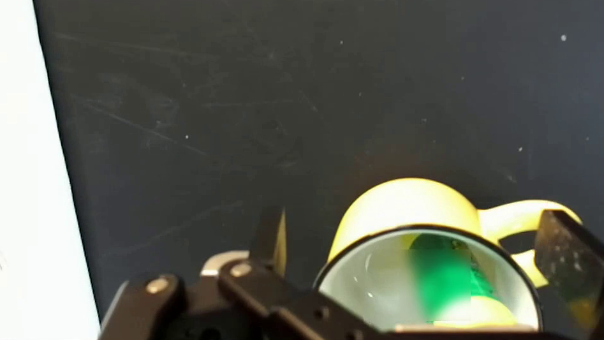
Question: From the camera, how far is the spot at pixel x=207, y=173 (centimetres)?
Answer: 28.6 cm.

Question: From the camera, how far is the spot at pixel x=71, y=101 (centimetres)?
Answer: 28.8 cm.

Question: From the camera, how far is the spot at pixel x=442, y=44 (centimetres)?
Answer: 24.2 cm.

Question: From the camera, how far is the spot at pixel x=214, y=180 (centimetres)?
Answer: 28.6 cm.

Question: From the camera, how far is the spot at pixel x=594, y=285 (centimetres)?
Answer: 12.4 cm.

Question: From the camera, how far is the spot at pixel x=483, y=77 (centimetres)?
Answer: 24.3 cm.

